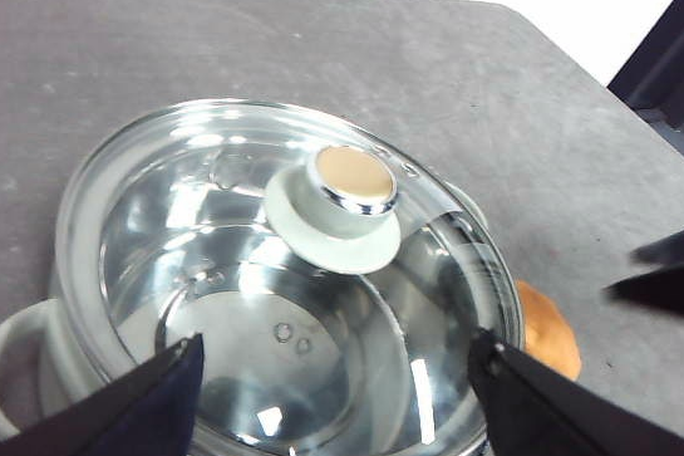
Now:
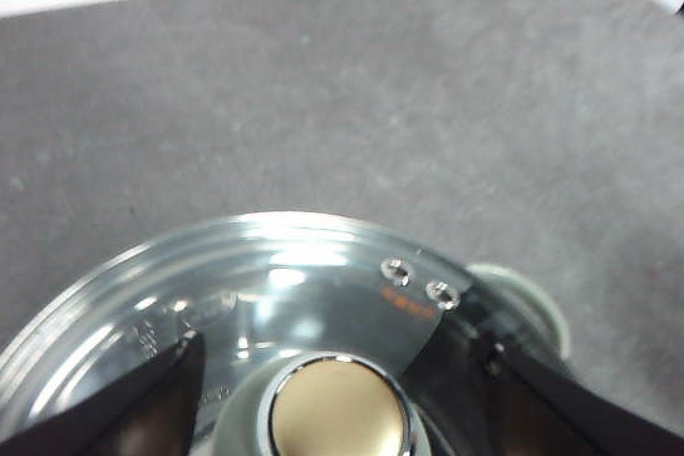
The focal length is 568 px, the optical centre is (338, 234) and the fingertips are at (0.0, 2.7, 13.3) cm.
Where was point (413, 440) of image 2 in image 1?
[396, 194]
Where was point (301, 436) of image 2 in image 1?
[334, 173]
